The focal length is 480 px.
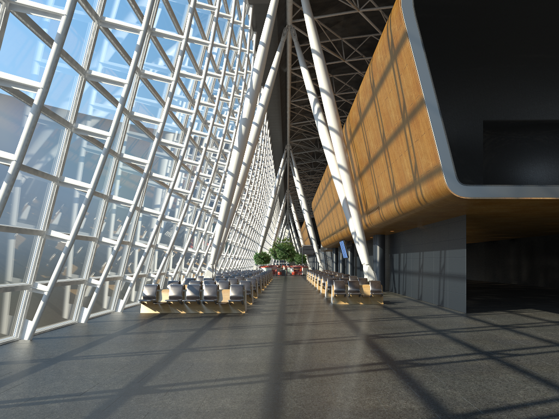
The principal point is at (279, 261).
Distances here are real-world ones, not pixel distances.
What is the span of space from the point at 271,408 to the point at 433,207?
31.5 feet

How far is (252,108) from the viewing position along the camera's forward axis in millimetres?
21071

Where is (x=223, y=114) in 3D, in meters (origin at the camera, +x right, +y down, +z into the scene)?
(-2.83, -7.45, 24.31)

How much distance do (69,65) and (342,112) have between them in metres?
45.1

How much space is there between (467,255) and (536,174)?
2492 centimetres

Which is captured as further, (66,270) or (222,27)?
(222,27)

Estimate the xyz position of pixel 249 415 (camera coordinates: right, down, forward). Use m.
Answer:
(-0.31, 1.59, 4.94)

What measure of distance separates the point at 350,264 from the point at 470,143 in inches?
836

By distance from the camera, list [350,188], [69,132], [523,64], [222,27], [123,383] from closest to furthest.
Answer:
1. [123,383]
2. [69,132]
3. [523,64]
4. [222,27]
5. [350,188]

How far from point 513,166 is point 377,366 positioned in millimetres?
15158

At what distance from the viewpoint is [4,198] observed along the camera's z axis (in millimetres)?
7030

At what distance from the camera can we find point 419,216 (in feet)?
51.2

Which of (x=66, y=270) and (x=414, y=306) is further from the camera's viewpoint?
(x=414, y=306)

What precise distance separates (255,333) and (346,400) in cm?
534

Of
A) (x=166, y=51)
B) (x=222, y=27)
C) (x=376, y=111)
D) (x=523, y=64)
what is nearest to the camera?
(x=166, y=51)

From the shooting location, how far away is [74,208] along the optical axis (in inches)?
429

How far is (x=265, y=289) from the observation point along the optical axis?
88.6 ft

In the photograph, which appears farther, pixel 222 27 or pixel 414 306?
pixel 222 27

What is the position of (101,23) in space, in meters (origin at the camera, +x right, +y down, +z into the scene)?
(-3.61, -4.84, 9.76)

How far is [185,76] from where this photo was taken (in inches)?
596

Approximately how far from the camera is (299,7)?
1103 inches

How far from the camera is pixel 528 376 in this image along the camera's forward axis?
6.64 m

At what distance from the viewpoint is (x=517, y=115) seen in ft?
55.5
